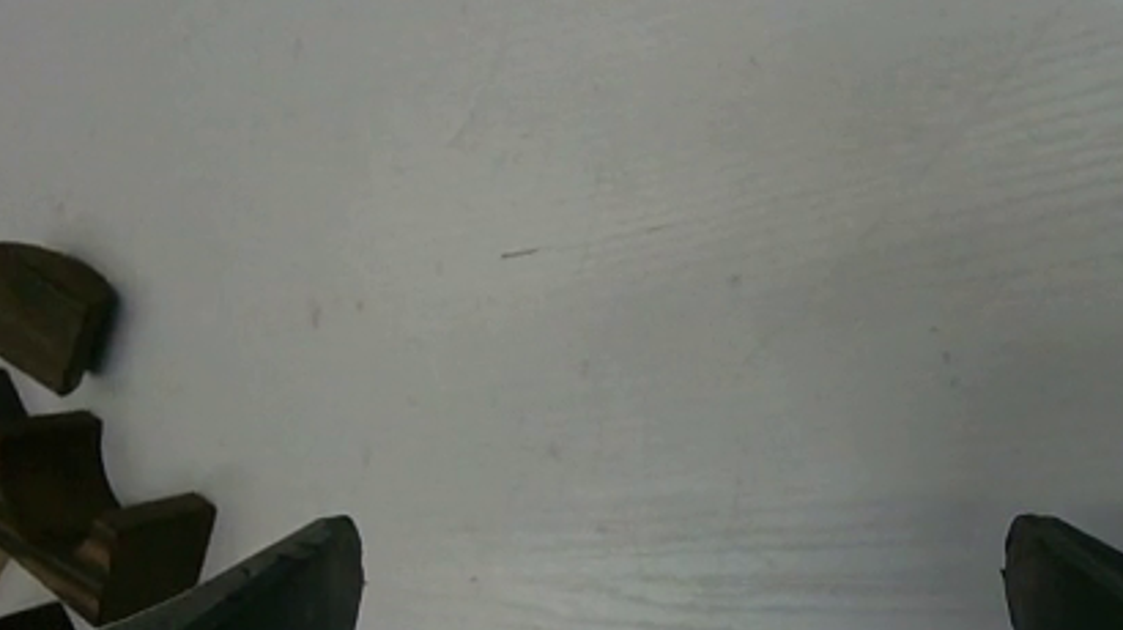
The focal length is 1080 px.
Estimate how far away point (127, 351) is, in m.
0.289
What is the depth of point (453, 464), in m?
0.242
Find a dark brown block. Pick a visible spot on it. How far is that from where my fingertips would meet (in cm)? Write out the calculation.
Where the fingertips would meet: pixel (688, 516), depth ≈ 14.9 cm
Dark brown block: pixel (39, 308), depth ≈ 27.9 cm
Ahead = object depth - fingertip depth = 27.9 - 14.9 = 13.0 cm
Right of the fingertips ≈ -17.1 cm
Down from the fingertips ≈ -3.8 cm
Total distance = sqrt(ahead^2 + right^2 + down^2) = sqrt(13.0^2 + (-17.1)^2 + (-3.8)^2) = 21.8 cm
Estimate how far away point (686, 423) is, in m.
0.214
